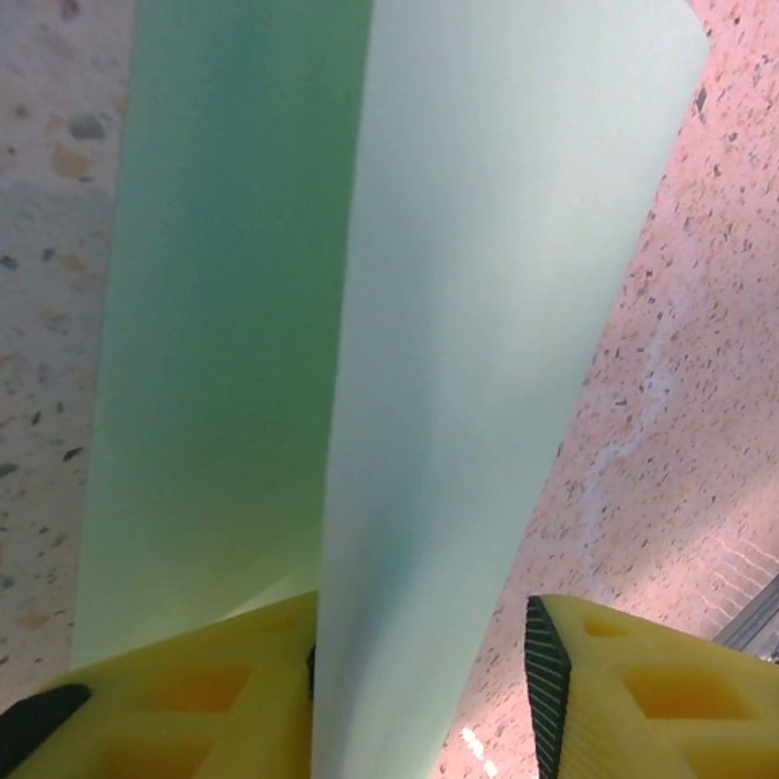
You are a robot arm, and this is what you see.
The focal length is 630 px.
> sideways and vertical correction to aim the gripper at the pale mint-green paper sheet near 239,150?
2 centimeters left, 6 centimeters up
